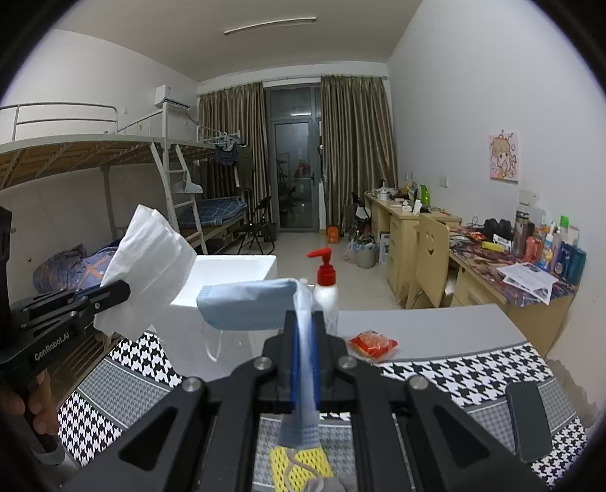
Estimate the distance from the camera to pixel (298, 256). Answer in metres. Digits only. 3.03
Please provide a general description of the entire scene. The photograph shows a dormitory-style room with a metal bunk bed on the left, wooden desks along the right wall, and a curtained glass door at the far end. In the foreground, black gripper equipment extends over a table covered with a patterned cloth, on which several household items are placed.
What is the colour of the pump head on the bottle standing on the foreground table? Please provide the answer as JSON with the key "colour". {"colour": "red"}
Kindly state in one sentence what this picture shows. The picture shows black robotic gripper equipment working over a table in a furnished shared bedroom.
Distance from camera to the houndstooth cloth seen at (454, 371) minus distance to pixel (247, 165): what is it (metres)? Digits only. -3.08
